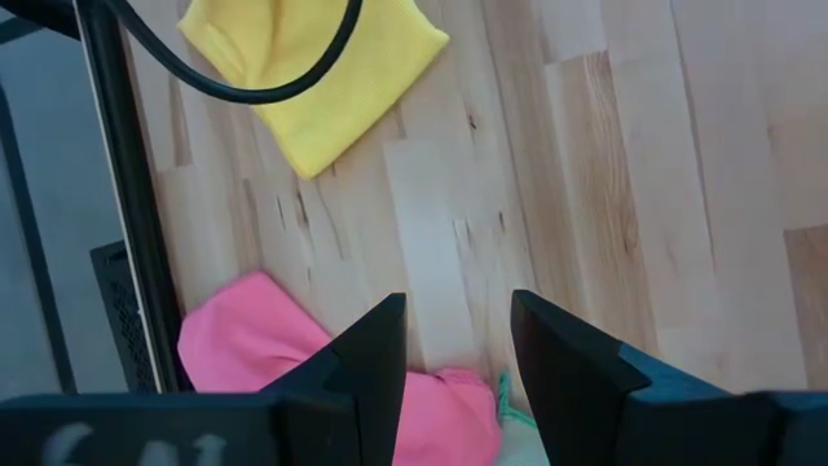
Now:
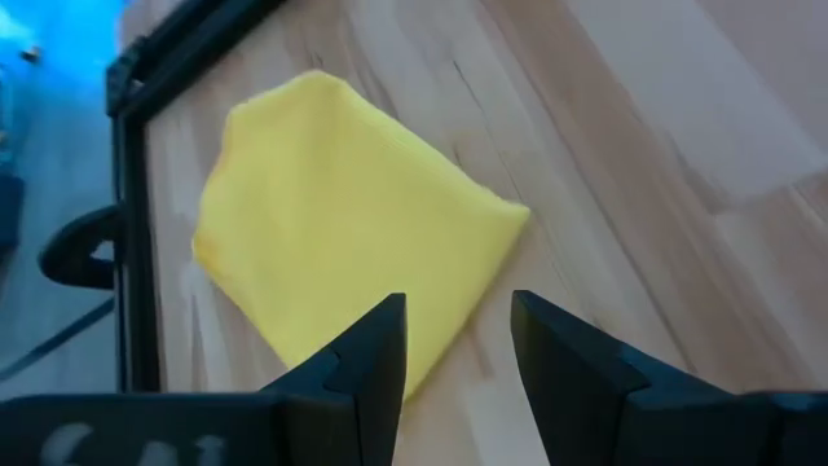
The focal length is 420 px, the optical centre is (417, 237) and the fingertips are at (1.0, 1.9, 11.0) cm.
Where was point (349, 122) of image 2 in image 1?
out of view
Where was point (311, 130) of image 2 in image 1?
out of view
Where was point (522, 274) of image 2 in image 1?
[434, 79]
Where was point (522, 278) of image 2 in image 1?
[433, 81]
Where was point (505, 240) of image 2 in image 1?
[428, 55]
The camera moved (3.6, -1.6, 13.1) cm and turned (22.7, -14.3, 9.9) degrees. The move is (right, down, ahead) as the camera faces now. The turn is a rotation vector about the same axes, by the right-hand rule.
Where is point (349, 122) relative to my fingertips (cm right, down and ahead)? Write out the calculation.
Match in image 1: out of view, so can't triangulate
Depth ≈ 24.5 cm
Right of the camera = (x - centre x) · depth / focal length = (349 - 417) · 24.5 / 420 = -4.0 cm
Down from the camera = (y - centre y) · depth / focal length = (122 - 237) · 24.5 / 420 = -6.7 cm
Offset = (right, down, depth) - fingertips = (-4.0, -6.7, 24.5) - (1.0, 1.9, 11.0) = (-5.0, -8.6, 13.5) cm
Between the fingers? no
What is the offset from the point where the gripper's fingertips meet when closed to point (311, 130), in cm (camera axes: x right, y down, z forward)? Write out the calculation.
Match in image 1: out of view, so can't triangulate
Depth ≈ 25.2 cm
Right of the camera = (x - centre x) · depth / focal length = (311 - 417) · 25.2 / 420 = -6.4 cm
Down from the camera = (y - centre y) · depth / focal length = (130 - 237) · 25.2 / 420 = -6.4 cm
Offset = (right, down, depth) - fingertips = (-6.4, -6.4, 25.2) - (1.0, 1.9, 11.0) = (-7.4, -8.3, 14.2) cm
Between the fingers? no
